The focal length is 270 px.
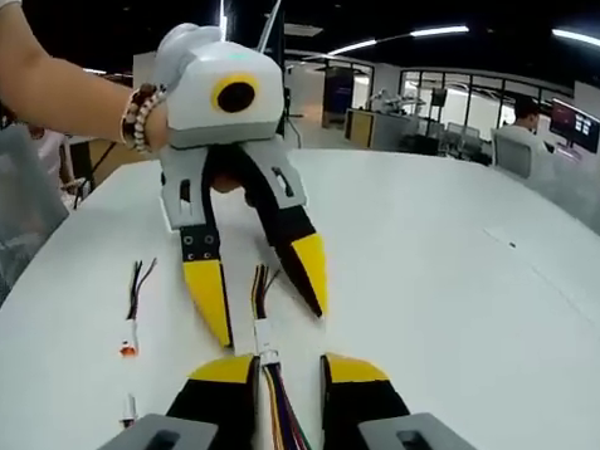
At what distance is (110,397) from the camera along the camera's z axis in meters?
0.093

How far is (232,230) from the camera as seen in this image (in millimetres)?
265

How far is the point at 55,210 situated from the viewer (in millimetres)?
257

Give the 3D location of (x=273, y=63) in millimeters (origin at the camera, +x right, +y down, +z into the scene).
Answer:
(-15, -100, 142)

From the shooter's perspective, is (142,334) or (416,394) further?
(142,334)

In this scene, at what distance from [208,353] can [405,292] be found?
0.495 ft

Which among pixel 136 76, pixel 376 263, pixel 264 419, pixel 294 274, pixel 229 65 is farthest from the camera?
pixel 136 76

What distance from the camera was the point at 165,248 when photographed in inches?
8.95

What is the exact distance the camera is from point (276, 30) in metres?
0.555

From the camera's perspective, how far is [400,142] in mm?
4878

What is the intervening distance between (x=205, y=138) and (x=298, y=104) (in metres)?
5.982

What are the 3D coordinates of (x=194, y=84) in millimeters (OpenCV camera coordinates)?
(-58, -81, 128)

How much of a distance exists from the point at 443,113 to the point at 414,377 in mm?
6602

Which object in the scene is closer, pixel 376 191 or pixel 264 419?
pixel 264 419

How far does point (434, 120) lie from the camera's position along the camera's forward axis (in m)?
4.804

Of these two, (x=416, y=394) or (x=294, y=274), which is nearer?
(x=416, y=394)

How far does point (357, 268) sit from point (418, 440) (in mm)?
177

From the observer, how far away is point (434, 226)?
0.307 meters

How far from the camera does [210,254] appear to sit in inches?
5.53

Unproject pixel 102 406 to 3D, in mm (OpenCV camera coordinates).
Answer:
(-104, 95, 86)

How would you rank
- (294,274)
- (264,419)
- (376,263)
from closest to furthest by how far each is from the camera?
(264,419) < (294,274) < (376,263)

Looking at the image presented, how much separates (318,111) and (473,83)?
385.5 cm

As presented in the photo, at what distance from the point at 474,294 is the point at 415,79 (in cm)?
698.6
